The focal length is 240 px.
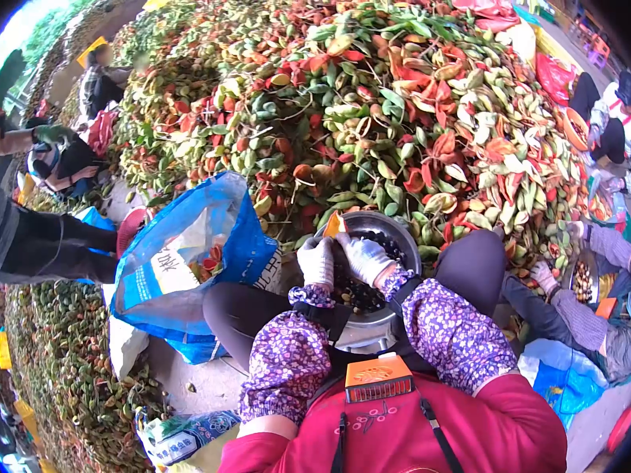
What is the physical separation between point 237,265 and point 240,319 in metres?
0.122

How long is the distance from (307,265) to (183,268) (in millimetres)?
372

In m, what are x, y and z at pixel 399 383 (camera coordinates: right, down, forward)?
(0.102, 0.174, 0.238)

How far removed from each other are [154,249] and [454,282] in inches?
25.71

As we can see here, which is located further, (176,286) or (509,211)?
(509,211)

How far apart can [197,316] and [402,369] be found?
45.2 centimetres

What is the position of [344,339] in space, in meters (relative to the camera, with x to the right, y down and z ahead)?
(0.106, 0.359, 0.796)

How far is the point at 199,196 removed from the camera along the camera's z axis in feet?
1.720

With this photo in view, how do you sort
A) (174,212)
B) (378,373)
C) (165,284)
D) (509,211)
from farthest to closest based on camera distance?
(509,211)
(165,284)
(174,212)
(378,373)

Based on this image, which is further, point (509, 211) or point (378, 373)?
point (509, 211)

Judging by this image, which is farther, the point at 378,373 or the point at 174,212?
the point at 174,212

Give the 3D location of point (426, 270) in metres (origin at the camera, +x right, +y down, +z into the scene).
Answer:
(0.358, 0.105, 0.716)

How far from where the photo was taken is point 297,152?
0.803m

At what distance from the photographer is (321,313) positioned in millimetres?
408

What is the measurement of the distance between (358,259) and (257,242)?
0.749ft

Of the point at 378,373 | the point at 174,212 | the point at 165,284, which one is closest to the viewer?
the point at 378,373

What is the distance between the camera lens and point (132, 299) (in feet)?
1.415

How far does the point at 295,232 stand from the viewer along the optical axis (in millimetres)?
845

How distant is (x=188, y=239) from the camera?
0.762 m

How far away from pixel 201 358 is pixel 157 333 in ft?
1.421

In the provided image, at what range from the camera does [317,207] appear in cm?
84.5

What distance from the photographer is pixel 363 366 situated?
320mm

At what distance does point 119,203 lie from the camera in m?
1.227
